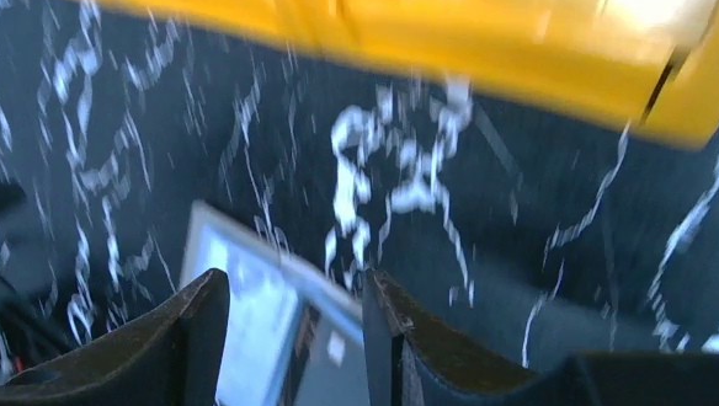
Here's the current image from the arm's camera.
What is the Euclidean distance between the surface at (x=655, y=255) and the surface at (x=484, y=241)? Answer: 56 millimeters
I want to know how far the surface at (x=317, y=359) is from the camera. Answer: 243 millimeters
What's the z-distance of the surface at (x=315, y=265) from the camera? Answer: 249 millimeters
